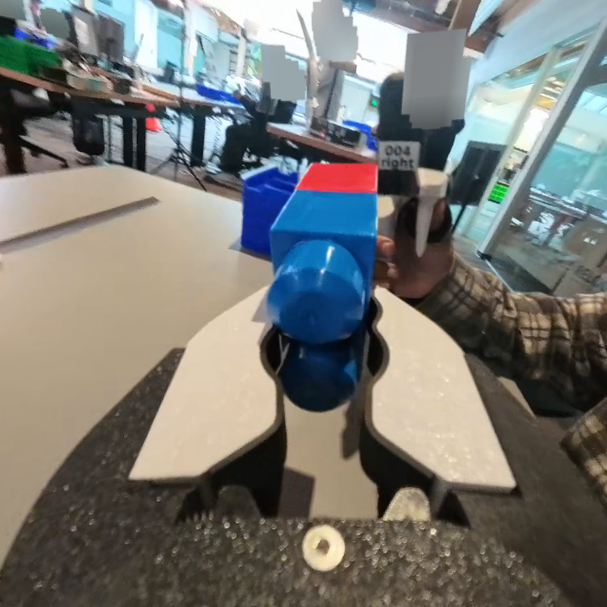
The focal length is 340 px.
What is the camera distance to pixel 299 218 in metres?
0.108

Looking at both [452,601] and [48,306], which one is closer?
[452,601]

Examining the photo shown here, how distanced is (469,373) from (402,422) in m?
0.026

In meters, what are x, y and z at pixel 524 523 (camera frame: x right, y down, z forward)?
(0.038, 0.037, 0.053)

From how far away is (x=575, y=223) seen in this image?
2857 millimetres

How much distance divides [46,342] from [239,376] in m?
0.267

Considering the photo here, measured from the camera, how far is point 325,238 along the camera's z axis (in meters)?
0.101

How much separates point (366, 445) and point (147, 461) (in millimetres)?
44

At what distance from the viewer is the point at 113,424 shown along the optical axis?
0.073m

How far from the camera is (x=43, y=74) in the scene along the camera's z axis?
6.149 ft

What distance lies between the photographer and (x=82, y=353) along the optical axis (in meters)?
0.276

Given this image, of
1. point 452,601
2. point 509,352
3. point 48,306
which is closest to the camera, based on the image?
point 452,601

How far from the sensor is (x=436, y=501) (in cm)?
6.0

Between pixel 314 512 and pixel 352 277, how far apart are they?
176 mm

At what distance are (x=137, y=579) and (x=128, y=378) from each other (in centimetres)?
24.3

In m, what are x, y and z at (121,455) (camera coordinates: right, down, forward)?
(-0.035, 0.030, 0.067)

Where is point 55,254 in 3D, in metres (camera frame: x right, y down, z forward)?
(-0.268, -0.052, 0.394)

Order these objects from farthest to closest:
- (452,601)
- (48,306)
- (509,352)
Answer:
1. (509,352)
2. (48,306)
3. (452,601)

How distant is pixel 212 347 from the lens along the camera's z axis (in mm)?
95

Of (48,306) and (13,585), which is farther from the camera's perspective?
(48,306)

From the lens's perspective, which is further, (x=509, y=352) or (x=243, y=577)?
(x=509, y=352)

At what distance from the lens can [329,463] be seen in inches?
9.27

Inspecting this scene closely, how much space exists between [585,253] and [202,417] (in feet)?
11.583
